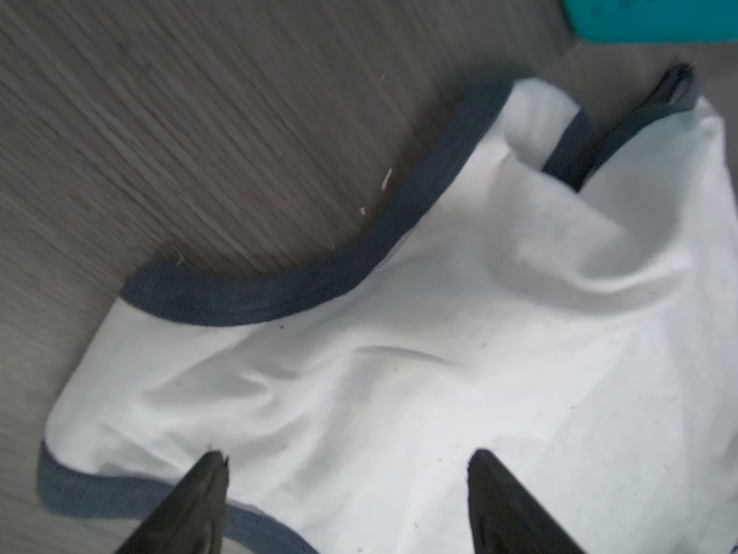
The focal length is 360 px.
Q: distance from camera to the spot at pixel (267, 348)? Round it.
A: That's 14 cm.
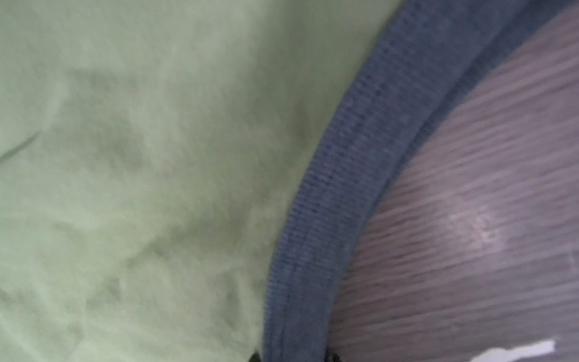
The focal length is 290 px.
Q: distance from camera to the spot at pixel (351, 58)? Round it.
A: That's 7 cm.
